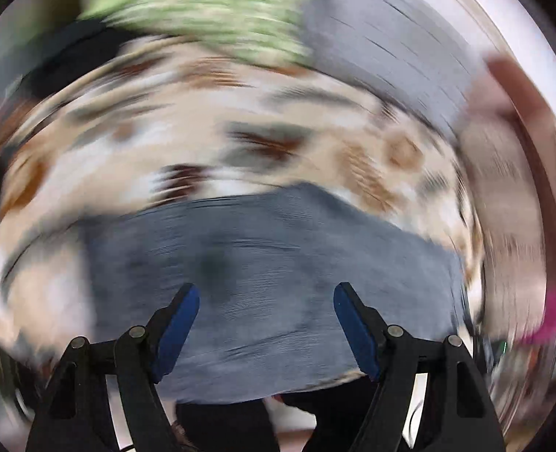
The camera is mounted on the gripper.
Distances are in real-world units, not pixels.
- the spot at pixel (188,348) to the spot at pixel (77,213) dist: 8.2 inches
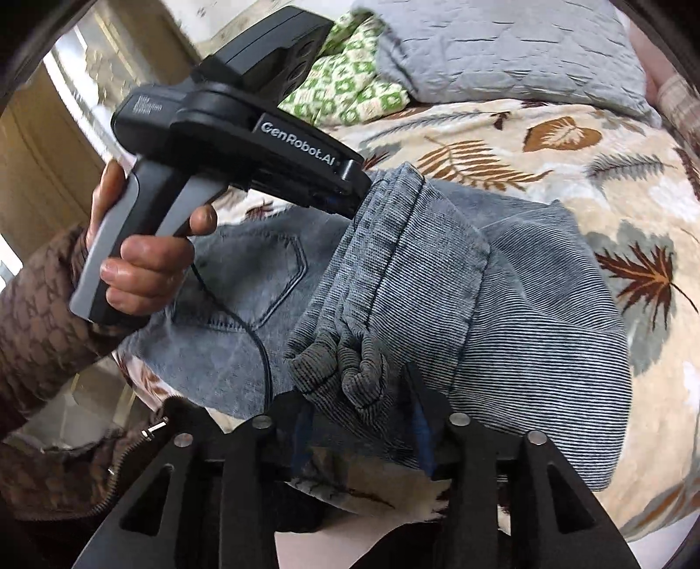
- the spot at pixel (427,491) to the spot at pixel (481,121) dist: 17.1 inches
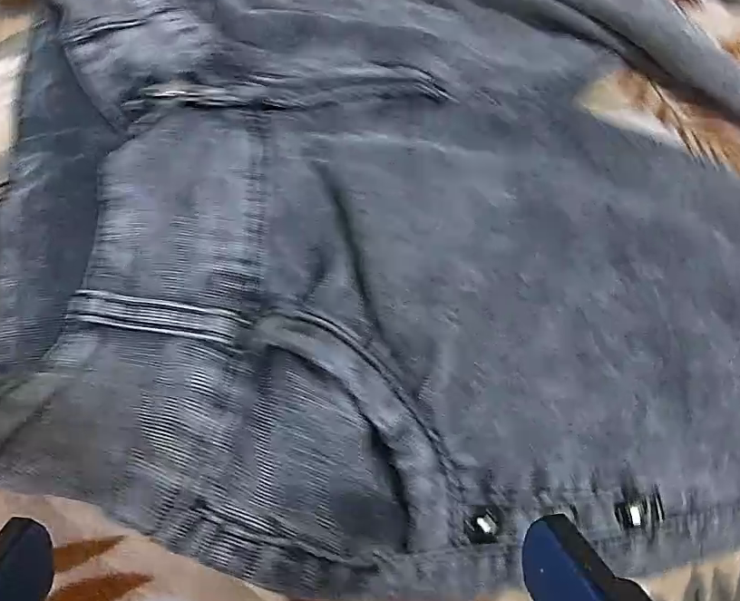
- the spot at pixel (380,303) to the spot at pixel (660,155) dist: 7.7 inches
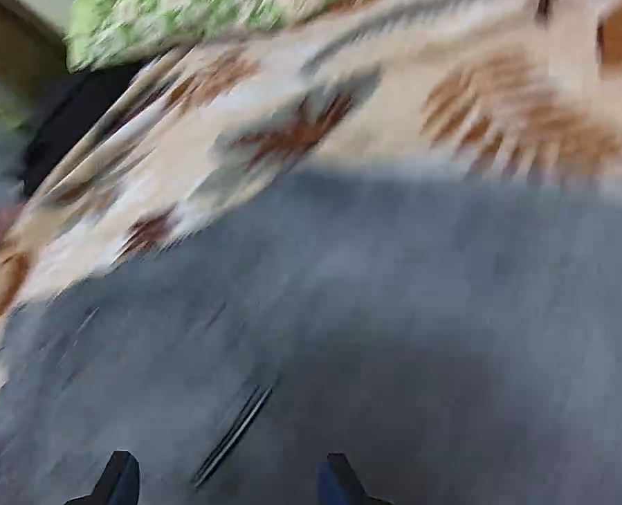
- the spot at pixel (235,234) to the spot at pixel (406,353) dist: 5.1 inches
